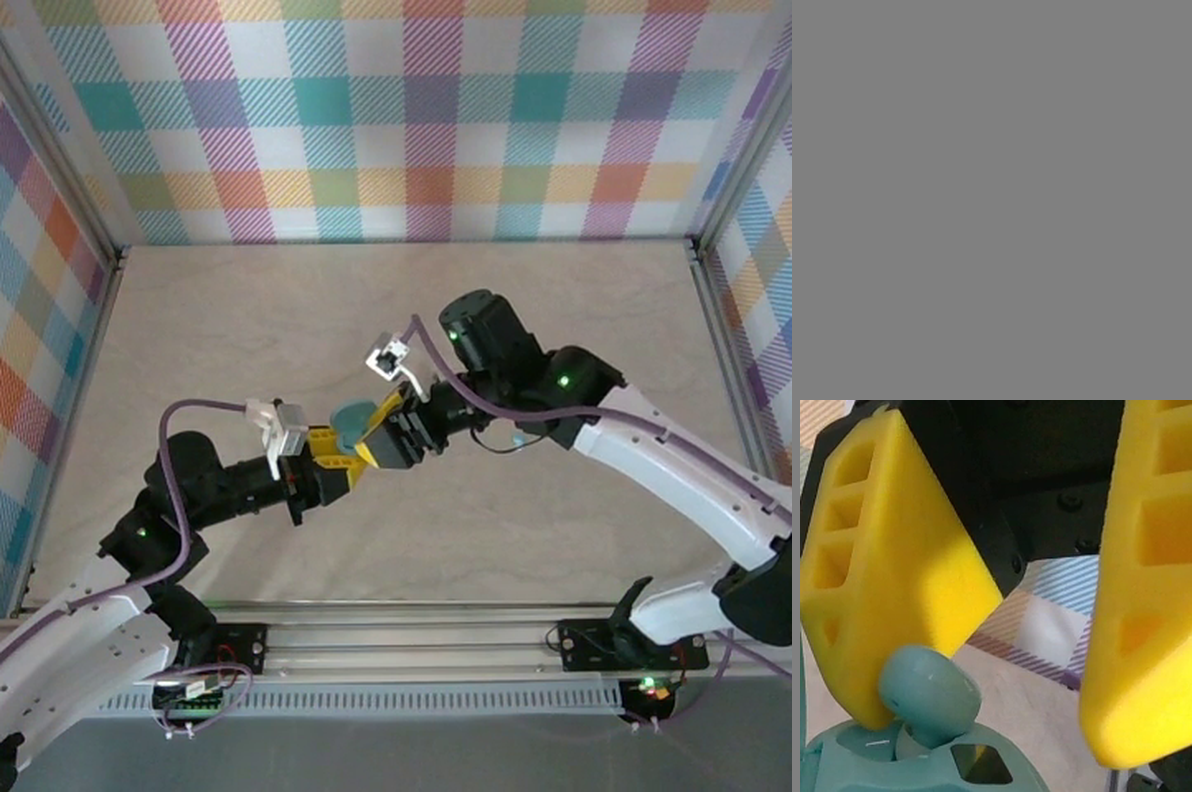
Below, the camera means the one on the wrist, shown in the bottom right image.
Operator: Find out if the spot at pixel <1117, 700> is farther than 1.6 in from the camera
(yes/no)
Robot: Yes
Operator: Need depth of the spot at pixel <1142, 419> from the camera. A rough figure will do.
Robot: 8 cm
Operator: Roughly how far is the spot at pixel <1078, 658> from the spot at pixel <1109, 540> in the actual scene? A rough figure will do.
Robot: 74 cm
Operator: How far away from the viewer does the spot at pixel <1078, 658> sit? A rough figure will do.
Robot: 80 cm
